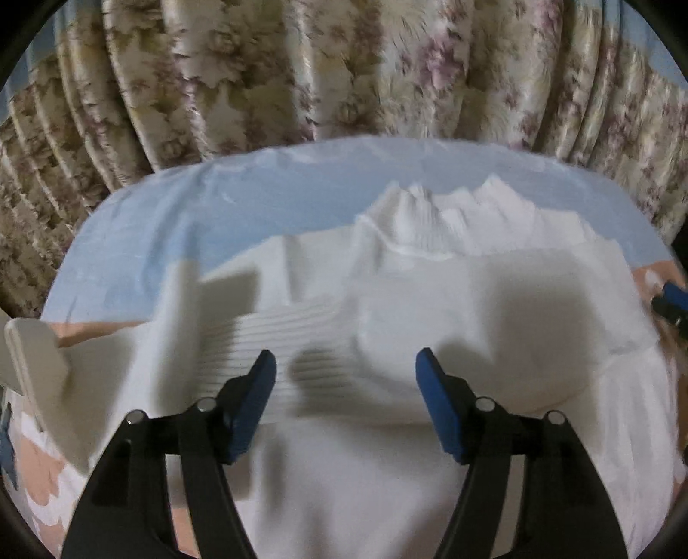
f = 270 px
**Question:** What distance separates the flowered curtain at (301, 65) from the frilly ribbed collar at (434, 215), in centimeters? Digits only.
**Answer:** 39.7

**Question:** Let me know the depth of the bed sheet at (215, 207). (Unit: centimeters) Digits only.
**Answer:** 23.5

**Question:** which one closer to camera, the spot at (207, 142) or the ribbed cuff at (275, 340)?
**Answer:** ribbed cuff at (275, 340)

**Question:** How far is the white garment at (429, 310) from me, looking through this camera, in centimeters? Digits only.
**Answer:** 16.1

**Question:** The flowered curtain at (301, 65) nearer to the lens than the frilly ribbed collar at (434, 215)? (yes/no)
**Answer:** No.

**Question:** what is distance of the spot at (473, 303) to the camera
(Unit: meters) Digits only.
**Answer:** 0.162

